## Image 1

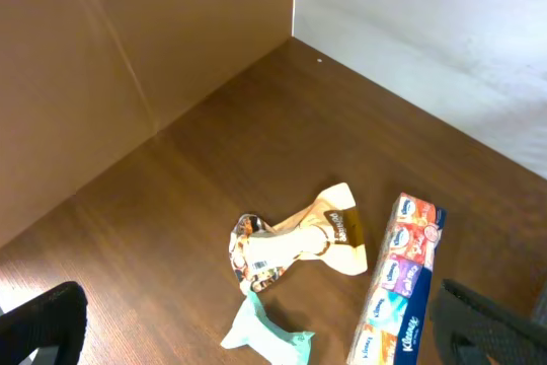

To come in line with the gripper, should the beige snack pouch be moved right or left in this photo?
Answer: left
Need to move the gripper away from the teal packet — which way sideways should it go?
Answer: left
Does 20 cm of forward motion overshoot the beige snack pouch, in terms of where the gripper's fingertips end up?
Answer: no
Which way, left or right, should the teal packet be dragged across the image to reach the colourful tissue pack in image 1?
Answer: right
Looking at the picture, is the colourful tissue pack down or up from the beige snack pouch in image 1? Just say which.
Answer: down
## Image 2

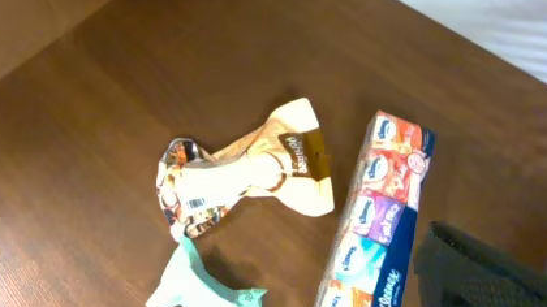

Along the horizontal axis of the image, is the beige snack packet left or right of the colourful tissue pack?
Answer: left
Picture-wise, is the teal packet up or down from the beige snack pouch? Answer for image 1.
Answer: down
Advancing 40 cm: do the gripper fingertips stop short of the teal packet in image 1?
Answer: no
